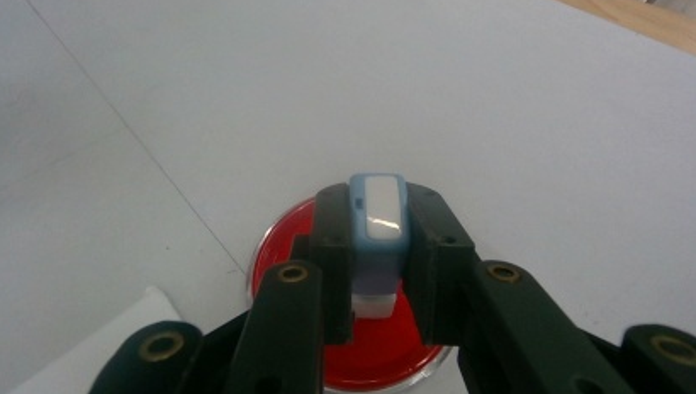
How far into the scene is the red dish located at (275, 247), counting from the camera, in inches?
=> It's about 5.6 inches away.
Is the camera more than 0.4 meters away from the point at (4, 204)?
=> No.
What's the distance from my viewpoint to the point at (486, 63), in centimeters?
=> Roughly 23.3 centimeters from the viewpoint.
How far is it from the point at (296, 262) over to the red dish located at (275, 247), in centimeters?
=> approx 7.1 centimeters
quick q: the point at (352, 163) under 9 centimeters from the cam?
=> No.
